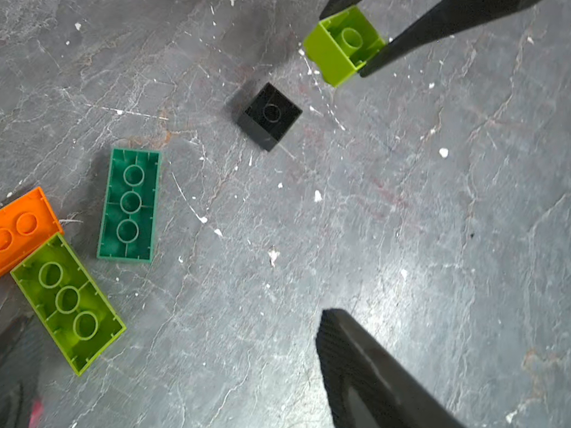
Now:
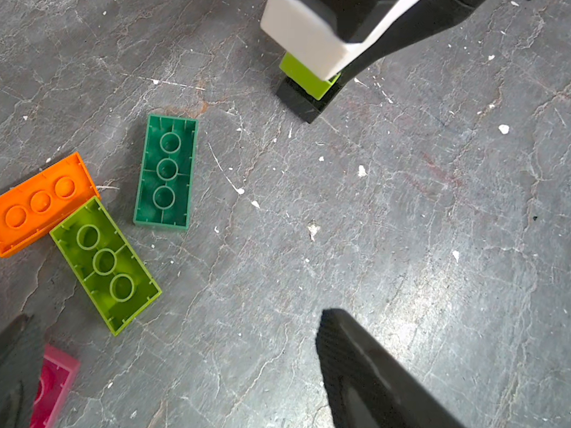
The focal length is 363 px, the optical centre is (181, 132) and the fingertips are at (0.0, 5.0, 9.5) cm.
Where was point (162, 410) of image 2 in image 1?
out of view
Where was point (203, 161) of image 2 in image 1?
[167, 191]
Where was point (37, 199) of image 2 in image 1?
out of view
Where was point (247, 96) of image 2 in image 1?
[209, 125]
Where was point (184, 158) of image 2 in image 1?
[147, 190]
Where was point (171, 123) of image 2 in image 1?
[135, 155]
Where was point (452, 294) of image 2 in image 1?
[401, 312]
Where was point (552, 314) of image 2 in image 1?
[488, 325]
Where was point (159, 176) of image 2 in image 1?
[123, 209]
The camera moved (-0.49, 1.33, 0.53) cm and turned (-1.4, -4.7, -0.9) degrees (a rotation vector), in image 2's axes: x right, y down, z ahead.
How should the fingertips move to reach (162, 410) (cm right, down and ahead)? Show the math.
Same point in image 1: out of view, so can't triangulate
Depth by eye ≈ 19.6 cm
Right of the camera ≈ -1.0 cm
Down from the camera ≈ 14.1 cm
From the fingertips = (right, down, depth) - fingertips = (-1.0, 14.1, 19.6) - (0.0, 5.0, 9.5) = (-1.0, 9.1, 10.1) cm
Between the fingers? no
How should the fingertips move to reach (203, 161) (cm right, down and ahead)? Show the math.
Same point in image 1: (167, 191)
Lens distortion: small, but non-square pixels can throw off triangulation
Depth by eye ≈ 24.3 cm
Right of the camera = (x - centre x) × depth / focal length = (203 - 181) × 24.3 / 363 = 1.5 cm
Down from the camera = (y - centre y) × depth / focal length = (161 - 132) × 24.3 / 363 = 1.9 cm
From the fingertips = (right, down, depth) - fingertips = (1.5, 1.9, 24.3) - (0.0, 5.0, 9.5) = (1.5, -3.1, 14.8) cm
Between the fingers? no
